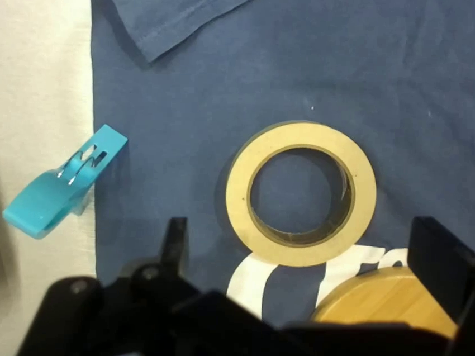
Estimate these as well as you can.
how wide the tape at [304, 249] is? No need to be exact. Tell me briefly.
About 11 cm across.
Give an estimate of the distance between the blue clip at [51, 198] and the blue T-shirt at [421, 62]. No need to be exact. Tell me briefly.
Around 28 cm.
which is deeper the blue T-shirt or the blue clip
Tell me briefly.
The blue T-shirt is further away.
